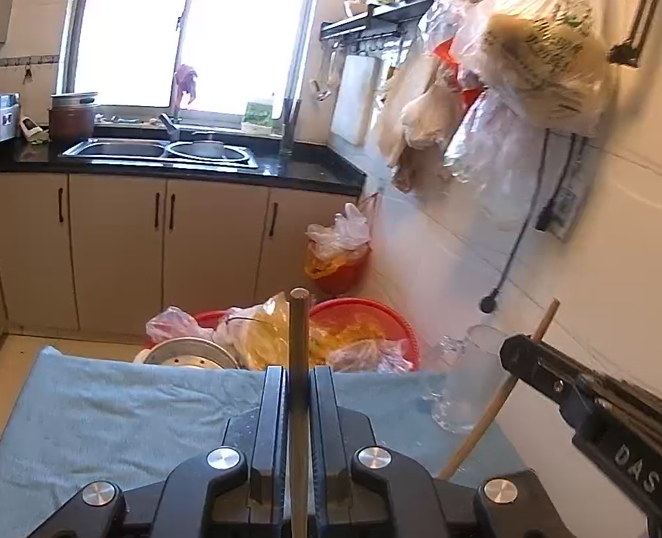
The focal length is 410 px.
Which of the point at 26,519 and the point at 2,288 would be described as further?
the point at 2,288

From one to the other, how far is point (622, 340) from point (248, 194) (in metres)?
1.206

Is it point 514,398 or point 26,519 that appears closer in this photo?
point 26,519

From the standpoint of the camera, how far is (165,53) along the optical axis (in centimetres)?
160.0

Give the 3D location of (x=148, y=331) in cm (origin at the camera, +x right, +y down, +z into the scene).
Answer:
(-41.1, 14.3, 84.5)

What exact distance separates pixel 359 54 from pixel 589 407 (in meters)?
1.662

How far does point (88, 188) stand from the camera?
1199 millimetres

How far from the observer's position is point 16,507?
10.43 inches

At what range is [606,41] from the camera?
42.3cm

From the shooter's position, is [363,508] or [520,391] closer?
[363,508]

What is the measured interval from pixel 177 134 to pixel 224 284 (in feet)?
2.232

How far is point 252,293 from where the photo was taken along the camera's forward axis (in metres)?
1.561

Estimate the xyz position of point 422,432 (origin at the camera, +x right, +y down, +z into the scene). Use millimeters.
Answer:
(135, 234, 541)

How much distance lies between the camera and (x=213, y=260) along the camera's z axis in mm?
1455

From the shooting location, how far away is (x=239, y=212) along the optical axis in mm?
1399

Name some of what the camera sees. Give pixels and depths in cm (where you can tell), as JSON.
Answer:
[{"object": "chopstick", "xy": [298, 427]}, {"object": "blue cloth", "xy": [103, 427], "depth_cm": 40.6}]

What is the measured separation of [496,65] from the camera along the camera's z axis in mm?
513

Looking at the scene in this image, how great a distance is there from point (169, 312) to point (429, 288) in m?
0.642
